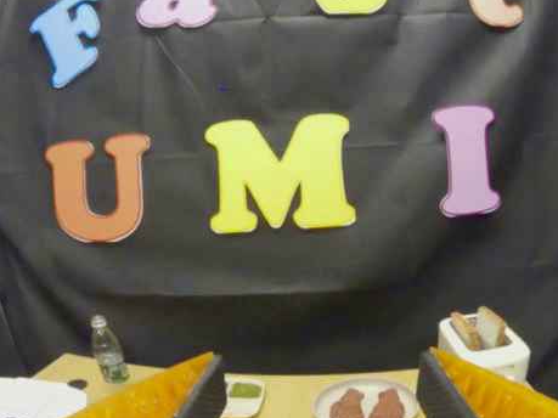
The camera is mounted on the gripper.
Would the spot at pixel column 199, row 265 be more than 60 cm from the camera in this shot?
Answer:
Yes
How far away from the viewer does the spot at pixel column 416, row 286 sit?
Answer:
Maybe 92.3 cm.
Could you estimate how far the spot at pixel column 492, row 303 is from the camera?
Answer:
That's 89.8 cm.
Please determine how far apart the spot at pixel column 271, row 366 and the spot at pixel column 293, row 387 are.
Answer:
I'd say 19.6 cm.
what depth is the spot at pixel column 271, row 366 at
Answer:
Roughly 95.3 cm.
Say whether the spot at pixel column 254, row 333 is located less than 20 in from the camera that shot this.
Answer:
No
